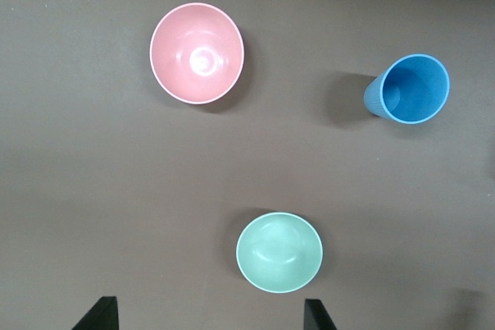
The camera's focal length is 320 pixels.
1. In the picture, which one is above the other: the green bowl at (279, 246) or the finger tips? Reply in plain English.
In the picture, the green bowl at (279, 246) is above the finger tips.
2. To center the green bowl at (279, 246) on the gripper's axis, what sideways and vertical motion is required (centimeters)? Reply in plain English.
Go 9.1 centimeters right and 8.2 centimeters down.
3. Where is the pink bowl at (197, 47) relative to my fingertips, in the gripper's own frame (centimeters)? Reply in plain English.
Move 4.4 centimeters left, 24.1 centimeters up and 35.5 centimeters forward.
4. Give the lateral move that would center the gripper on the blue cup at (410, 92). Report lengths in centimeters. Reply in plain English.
27.0 centimeters right, roughly.
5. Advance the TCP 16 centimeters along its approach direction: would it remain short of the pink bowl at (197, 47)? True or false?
True
